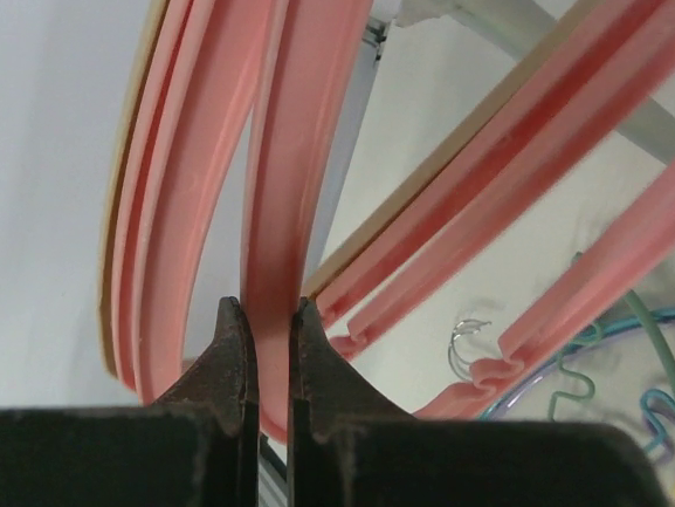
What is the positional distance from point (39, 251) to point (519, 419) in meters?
0.724

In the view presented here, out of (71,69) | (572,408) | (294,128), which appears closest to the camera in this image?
(294,128)

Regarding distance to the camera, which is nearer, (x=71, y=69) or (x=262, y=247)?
(x=262, y=247)

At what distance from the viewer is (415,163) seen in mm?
679

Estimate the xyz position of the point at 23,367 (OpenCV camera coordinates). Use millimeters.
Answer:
(-436, 158, 657)

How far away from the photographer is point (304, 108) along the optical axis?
0.098 metres

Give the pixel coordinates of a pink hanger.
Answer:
[279,143]

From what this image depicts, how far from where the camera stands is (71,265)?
660mm

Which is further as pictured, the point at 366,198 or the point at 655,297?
the point at 366,198

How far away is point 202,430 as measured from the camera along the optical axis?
1.38 inches

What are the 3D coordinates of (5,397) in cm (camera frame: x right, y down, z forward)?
(-46.1, 20.0, 65.2)

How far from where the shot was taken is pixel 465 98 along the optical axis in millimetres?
631

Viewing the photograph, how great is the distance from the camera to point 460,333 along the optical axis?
0.579 m

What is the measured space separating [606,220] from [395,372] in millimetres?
296

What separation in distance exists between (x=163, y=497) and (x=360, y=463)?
13 mm

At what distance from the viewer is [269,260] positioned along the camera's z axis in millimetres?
114

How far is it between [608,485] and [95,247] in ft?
2.399

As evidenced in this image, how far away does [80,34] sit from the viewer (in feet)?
1.954
